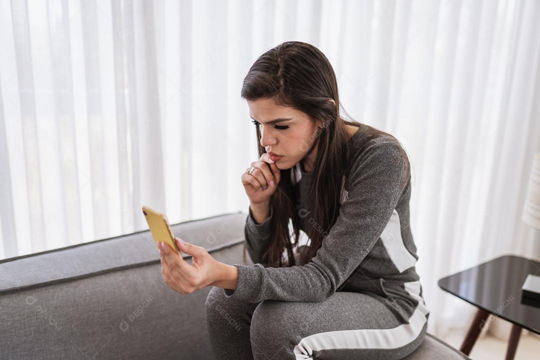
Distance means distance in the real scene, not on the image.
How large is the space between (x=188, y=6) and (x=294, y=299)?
0.98 meters

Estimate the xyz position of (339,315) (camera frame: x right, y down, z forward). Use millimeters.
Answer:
(150, 294, 1035)

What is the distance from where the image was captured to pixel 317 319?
1003 mm

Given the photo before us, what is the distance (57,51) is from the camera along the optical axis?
1.32 meters

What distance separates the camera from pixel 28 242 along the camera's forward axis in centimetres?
137

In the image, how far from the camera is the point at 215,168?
66.4 inches

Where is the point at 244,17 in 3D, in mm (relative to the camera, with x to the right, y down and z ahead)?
(-85, -545, 1599)

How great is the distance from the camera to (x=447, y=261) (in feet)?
7.34

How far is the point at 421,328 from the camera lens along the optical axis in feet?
3.80

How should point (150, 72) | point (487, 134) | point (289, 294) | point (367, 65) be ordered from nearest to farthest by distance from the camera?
point (289, 294)
point (150, 72)
point (367, 65)
point (487, 134)

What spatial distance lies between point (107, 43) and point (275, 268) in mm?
842

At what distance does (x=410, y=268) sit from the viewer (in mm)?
1213

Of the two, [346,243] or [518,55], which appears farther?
[518,55]

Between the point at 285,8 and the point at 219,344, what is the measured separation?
113 centimetres

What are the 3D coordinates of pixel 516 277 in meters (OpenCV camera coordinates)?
(0.78, 0.31, 1.51)

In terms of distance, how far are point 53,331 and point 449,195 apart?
1.73m

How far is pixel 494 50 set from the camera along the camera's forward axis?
2.08 metres

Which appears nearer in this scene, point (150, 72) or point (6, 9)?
point (6, 9)

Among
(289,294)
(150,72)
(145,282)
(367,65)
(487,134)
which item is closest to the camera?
(289,294)

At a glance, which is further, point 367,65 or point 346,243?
point 367,65

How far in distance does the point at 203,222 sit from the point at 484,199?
1476 millimetres

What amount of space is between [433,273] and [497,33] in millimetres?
1094

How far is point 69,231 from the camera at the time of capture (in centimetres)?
144
